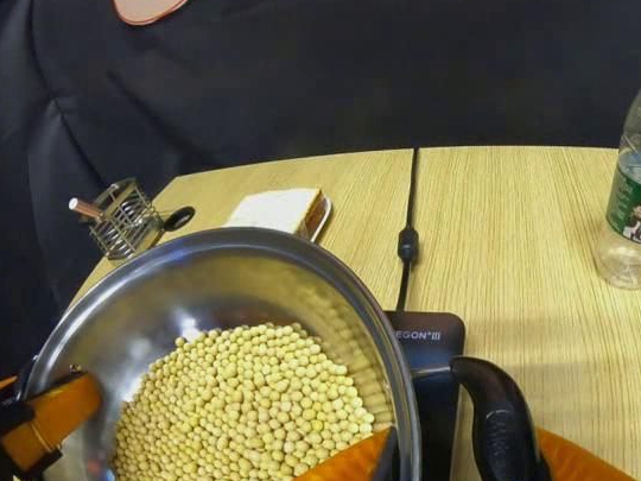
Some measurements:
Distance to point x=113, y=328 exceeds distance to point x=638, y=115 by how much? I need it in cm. 8.3 cm.
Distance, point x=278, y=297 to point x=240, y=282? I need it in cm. 2.8 cm.
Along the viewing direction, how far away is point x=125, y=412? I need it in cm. 23.0 cm.
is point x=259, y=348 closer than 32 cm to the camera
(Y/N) Y.
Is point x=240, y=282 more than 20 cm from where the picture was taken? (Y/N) Y.
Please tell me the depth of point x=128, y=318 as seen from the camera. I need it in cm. 25.2 cm.
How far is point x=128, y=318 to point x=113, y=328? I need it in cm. 1.6 cm.
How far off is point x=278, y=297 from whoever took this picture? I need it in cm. 23.2 cm.
